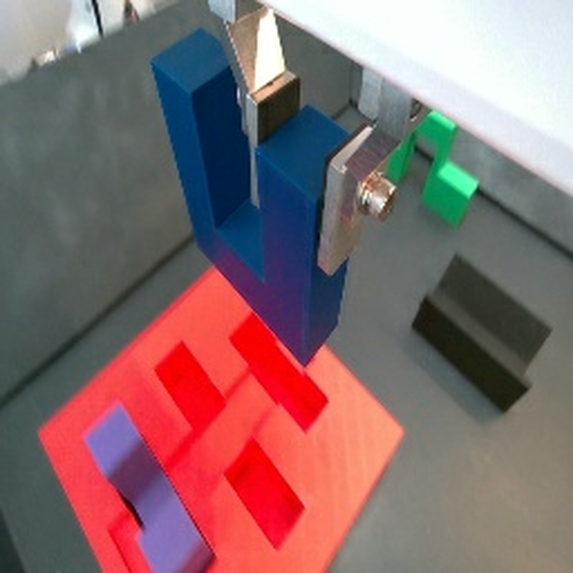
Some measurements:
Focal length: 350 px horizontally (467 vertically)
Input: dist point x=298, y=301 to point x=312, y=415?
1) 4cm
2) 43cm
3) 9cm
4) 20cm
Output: 4
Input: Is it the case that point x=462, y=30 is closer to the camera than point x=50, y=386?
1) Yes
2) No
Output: 1
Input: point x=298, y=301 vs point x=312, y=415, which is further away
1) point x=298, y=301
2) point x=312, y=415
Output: 2
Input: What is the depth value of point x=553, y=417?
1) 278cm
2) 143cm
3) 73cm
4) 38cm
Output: 4
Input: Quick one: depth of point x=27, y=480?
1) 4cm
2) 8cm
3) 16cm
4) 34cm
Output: 4
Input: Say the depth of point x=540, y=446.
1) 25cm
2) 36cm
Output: 2
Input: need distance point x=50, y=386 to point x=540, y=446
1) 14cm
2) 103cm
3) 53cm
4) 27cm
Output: 3
